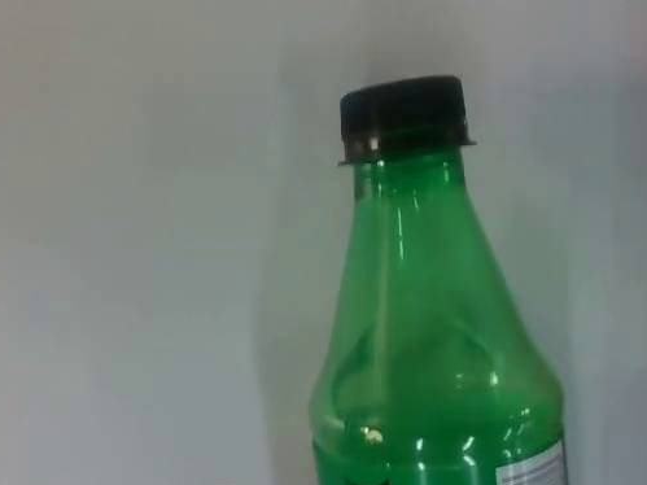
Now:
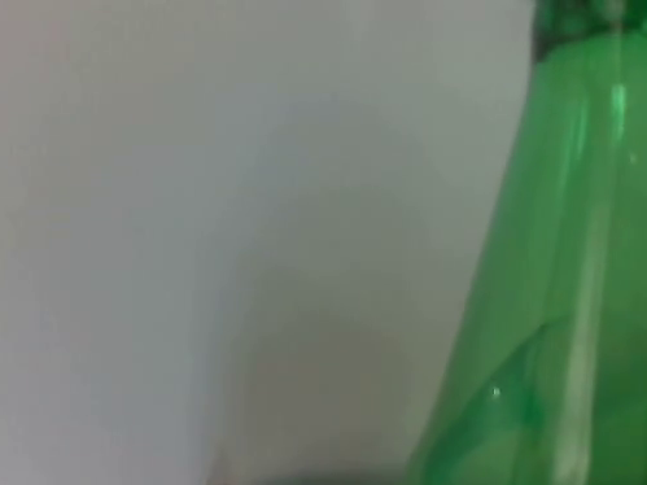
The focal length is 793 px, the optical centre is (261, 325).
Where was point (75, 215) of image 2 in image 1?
[141, 276]
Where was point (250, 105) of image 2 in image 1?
[227, 215]
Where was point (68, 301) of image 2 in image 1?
[139, 320]
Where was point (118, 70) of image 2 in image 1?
[159, 202]
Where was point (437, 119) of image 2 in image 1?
[322, 216]
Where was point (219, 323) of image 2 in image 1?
[218, 327]
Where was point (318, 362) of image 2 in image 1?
[271, 344]
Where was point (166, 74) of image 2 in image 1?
[184, 203]
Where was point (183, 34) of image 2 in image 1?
[191, 182]
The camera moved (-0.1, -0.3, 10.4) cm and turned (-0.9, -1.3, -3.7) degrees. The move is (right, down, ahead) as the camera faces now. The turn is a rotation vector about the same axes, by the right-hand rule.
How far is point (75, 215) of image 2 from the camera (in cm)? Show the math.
In image 1: (141, 276)
Lens distortion: small
Corrected for the turn = (141, 276) rotated by (0.9, 1.3, 3.7) degrees = (163, 257)
Shift in x = 163 - 75 = 88 px
Pixels from centre = 163 - 261 = -98 px
Depth = (focal length × move right - pixels from centre × move ahead) / shift = (793 × (-0.1) - (-98) × 10.4) / 88 = (-79.3 - (-1019.2)) / 88 = 939.9 / 88 = 10.7 cm
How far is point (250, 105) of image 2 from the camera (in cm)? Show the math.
In image 1: (227, 215)
Lens distortion: small
Corrected for the turn = (227, 215) rotated by (0.9, 1.3, 3.7) degrees = (253, 201)
Shift in y = 201 - 105 = 96 px
Pixels from centre = 201 - 325 = -124 px
Depth = (focal length × move down - pixels from centre × move ahead) / shift = (793 × (-0.3) - (-124) × 10.4) / 96 = (-237.9 - (-1289.6)) / 96 = 1051.7 / 96 = 11.0 cm
